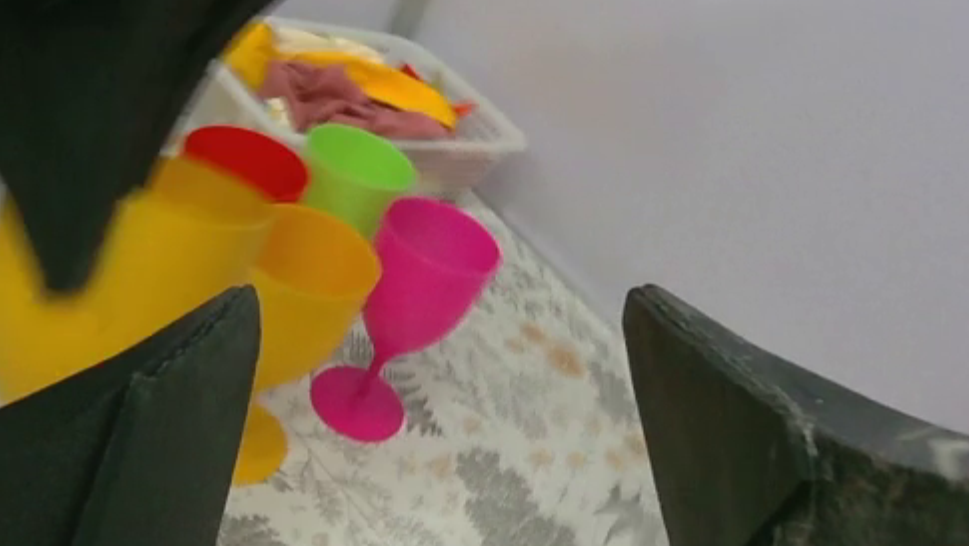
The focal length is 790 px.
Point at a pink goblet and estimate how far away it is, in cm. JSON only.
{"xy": [410, 317], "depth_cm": 51.0}
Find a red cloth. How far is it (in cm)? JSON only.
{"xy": [316, 93], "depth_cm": 77.0}
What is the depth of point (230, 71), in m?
0.741
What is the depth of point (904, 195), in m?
0.669
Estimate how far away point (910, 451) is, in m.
0.070
